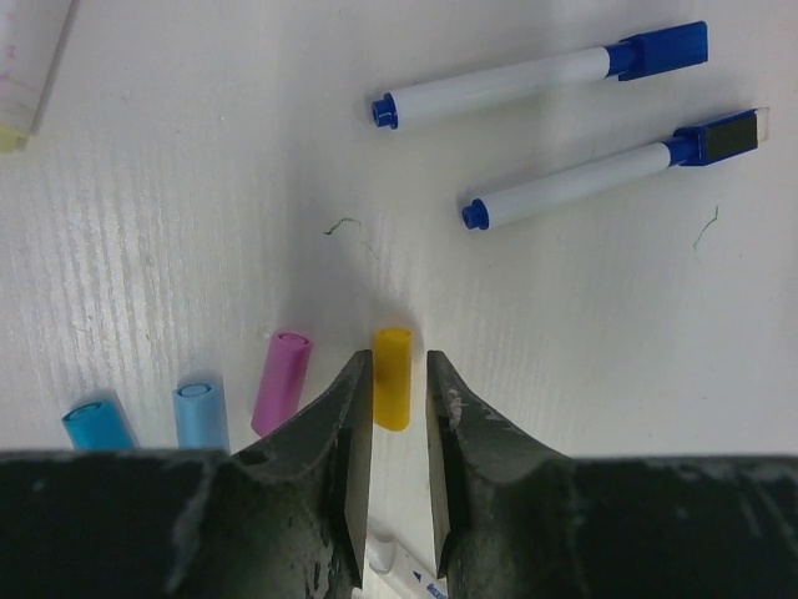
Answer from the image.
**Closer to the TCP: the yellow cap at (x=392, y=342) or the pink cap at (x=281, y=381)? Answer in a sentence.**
Weighing the yellow cap at (x=392, y=342) against the pink cap at (x=281, y=381), the one closer to the hand is the yellow cap.

